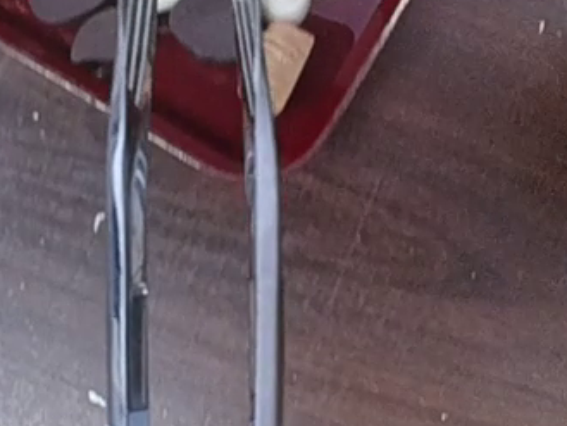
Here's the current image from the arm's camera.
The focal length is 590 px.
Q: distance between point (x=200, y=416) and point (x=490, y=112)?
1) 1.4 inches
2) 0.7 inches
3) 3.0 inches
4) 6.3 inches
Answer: 4
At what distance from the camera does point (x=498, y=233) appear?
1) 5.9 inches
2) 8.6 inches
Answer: 2
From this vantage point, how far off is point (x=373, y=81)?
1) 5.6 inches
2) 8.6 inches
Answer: 2
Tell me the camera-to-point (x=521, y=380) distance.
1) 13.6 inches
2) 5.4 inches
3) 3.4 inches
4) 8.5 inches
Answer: 4
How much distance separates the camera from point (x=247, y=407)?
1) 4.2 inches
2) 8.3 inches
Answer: 2
